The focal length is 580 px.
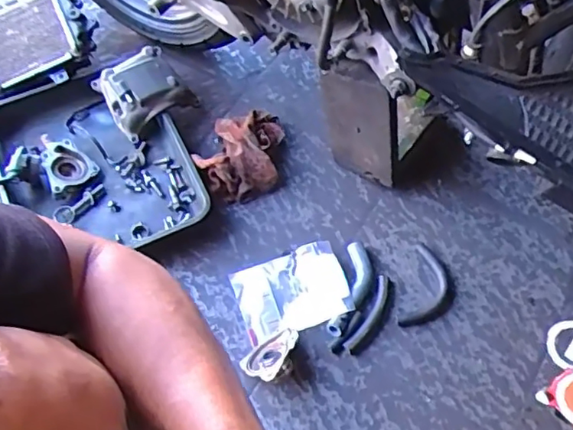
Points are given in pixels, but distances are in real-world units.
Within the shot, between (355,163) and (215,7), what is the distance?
304mm

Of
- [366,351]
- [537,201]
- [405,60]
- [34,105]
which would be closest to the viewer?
[405,60]

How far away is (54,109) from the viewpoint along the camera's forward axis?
0.97 meters

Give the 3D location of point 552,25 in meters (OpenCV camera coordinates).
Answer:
(0.239, -0.170, 0.525)

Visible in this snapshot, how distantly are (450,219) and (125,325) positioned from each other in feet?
2.00

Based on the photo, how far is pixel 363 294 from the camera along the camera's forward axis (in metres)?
0.80

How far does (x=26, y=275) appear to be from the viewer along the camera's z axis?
0.33 meters

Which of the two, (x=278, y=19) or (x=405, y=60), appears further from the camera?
(x=278, y=19)

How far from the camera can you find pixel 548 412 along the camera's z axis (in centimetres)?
72.5

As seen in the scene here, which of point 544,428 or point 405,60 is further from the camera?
point 544,428

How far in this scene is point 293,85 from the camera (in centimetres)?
101.2

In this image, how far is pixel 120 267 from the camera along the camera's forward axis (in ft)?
1.30

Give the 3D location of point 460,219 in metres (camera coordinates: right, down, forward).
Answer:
(0.258, 0.007, 0.862)

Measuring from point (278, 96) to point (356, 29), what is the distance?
320 millimetres

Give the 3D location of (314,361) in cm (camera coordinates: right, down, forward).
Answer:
(3.7, 19.2, 76.6)

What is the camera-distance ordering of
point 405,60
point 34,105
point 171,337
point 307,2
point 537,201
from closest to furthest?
point 171,337, point 405,60, point 307,2, point 537,201, point 34,105

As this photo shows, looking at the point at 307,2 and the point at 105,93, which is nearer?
the point at 307,2

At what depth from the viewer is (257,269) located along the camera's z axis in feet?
2.71

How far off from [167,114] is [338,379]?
0.49 m

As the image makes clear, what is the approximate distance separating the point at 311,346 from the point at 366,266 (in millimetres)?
137

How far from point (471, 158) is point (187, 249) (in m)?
0.46

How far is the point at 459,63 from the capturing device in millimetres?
522

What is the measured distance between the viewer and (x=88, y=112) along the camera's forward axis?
3.212 ft
